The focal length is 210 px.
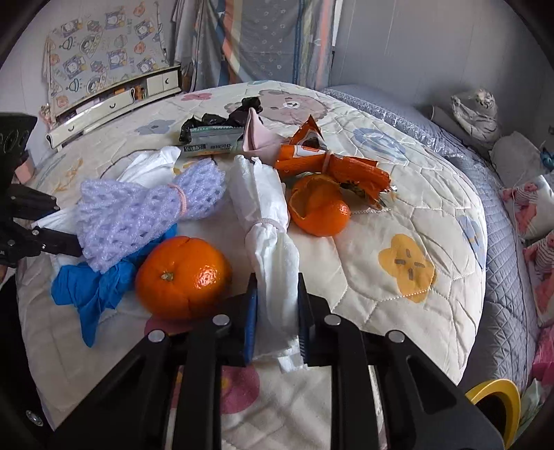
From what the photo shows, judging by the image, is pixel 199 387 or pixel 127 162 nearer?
pixel 199 387

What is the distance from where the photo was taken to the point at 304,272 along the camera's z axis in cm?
15.1

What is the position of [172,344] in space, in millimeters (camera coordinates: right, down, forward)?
(-40, 46, 64)

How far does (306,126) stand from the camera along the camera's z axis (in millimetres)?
225

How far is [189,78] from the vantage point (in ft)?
6.949

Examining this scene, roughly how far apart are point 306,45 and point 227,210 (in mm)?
1891

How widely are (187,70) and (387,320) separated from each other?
3.090m

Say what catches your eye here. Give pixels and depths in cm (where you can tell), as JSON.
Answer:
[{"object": "blue glove", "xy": [93, 287]}, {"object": "orange snack wrapper", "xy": [332, 162], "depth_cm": 18.9}, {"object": "yellow-rimmed bin", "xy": [495, 405]}, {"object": "purple foam net", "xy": [145, 211]}, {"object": "pink scrap", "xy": [256, 134], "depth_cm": 22.7}]

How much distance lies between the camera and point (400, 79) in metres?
1.440

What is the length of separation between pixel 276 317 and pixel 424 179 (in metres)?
0.301

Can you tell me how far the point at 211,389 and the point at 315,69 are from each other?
1.994 m

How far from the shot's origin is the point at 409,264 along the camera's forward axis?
0.157 meters

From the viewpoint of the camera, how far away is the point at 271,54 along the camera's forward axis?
1495mm

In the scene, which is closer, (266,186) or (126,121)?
(266,186)

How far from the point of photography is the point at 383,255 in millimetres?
164

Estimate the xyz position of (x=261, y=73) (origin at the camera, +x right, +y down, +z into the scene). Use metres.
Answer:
(-0.149, -1.470, 1.678)

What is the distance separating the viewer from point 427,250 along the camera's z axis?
16.8 cm

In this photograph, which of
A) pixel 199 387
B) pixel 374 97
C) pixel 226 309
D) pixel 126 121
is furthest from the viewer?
pixel 374 97
